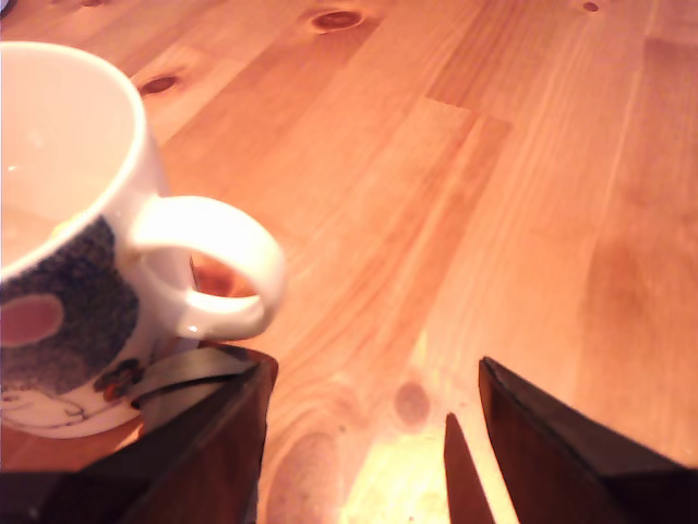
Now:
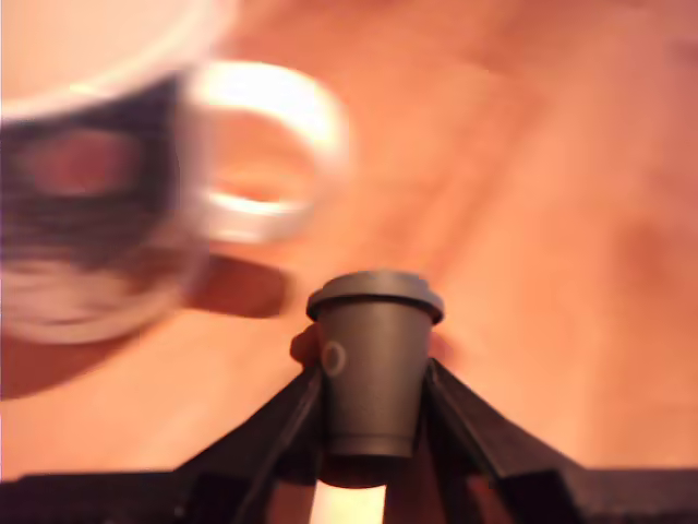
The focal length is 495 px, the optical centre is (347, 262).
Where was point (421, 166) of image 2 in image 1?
[391, 214]
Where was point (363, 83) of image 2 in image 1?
[332, 138]
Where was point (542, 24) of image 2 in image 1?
[503, 46]
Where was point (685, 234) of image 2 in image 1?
[655, 246]
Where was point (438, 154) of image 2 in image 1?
[407, 199]
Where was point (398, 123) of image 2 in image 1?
[367, 174]
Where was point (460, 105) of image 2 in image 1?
[426, 145]
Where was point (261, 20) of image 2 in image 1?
[232, 89]
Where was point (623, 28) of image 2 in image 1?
[586, 35]
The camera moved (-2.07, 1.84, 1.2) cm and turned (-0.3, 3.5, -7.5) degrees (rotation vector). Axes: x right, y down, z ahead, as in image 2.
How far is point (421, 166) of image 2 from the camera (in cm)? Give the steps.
In image 1: (391, 214)
Lens distortion: small
Without the rotation = (391, 214) rotated by (0.3, -3.5, 7.5) degrees = (367, 216)
Shift in x = 367 − 421 = -54 px
Pixels from centre = 367 − 347 = 20 px
Depth = (focal length × move right − pixels from centre × move ahead) ÷ shift = (495 × (-2.07) − 20 × 1.2) ÷ (-54) = (-1024.65 − 24) ÷ (-54) = -1048.65 ÷ (-54) = 19.4 cm
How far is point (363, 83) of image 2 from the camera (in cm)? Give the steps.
In image 1: (332, 138)
Lens distortion: small
Without the rotation = (332, 138) rotated by (0.3, -3.5, 7.5) degrees = (318, 132)
Shift in y = 132 − 83 = 49 px
Pixels from centre = 132 − 262 = -130 px
Depth = (focal length × move down − pixels from centre × move ahead) ÷ shift = (495 × 1.84 − (-130) × 1.2) ÷ 49 = (910.8 − (-156)) ÷ 49 = 1066.8 ÷ 49 = 21.8 cm
